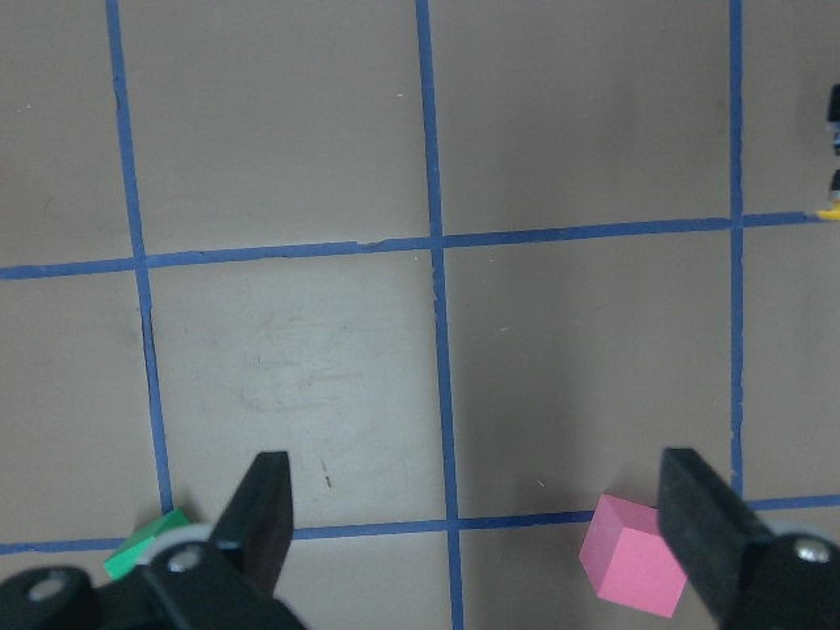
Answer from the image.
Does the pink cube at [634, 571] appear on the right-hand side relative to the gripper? Yep
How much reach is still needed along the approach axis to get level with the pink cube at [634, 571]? 26.1 centimeters
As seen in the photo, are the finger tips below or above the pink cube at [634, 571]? Above
